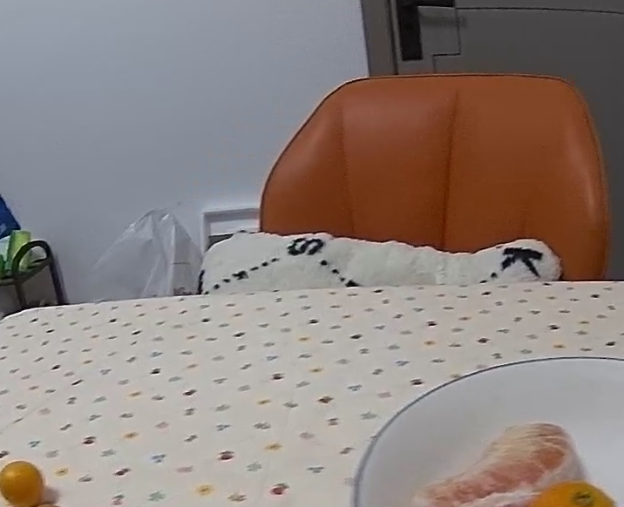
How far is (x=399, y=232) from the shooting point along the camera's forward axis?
87.1 cm

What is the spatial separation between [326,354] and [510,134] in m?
0.474

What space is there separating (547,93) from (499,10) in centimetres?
92.2

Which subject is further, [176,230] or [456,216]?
[176,230]

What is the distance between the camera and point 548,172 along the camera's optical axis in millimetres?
727

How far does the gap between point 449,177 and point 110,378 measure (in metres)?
0.561

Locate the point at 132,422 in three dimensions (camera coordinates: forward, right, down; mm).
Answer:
(366, -107, 98)

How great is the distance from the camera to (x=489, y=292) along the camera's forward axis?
0.507 m

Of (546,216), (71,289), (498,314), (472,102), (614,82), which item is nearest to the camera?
(498,314)

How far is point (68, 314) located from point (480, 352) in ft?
1.187

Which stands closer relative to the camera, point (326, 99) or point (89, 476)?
point (89, 476)

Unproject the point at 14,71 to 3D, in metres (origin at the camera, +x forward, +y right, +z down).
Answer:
(1.766, -0.872, -0.578)

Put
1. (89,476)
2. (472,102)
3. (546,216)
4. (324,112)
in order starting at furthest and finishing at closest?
(324,112)
(472,102)
(546,216)
(89,476)

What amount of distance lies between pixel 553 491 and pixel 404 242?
0.662 metres

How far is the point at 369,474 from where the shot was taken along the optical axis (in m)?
0.239

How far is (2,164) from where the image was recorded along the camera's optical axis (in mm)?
1859

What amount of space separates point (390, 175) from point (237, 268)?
0.781 feet

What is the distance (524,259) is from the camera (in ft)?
2.263

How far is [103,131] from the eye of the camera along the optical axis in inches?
70.67

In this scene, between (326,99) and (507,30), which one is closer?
(326,99)

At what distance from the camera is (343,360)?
0.418 meters

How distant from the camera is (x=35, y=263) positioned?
1.818m

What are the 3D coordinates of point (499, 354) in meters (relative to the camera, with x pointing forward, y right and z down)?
(0.406, 0.122, 0.062)
